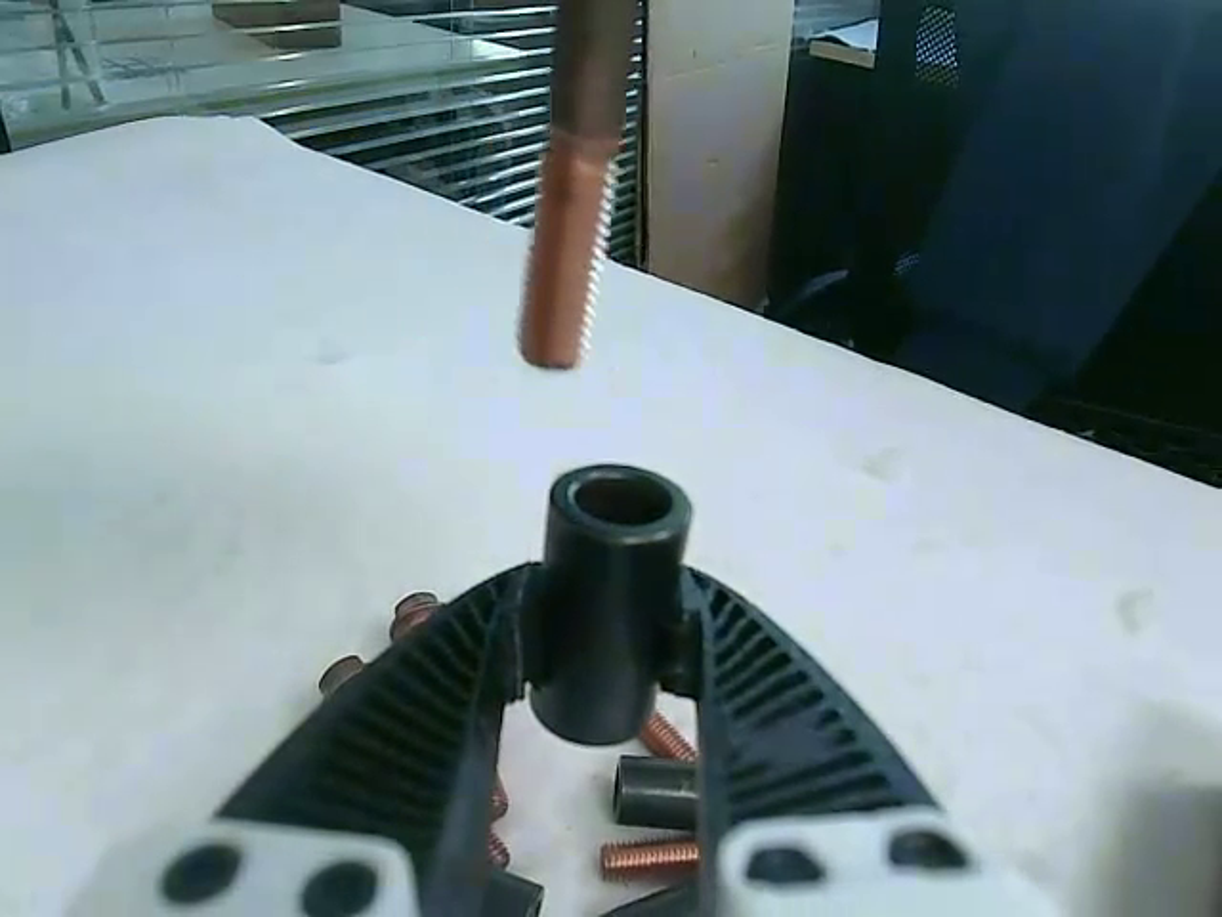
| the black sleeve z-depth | 5 in. |
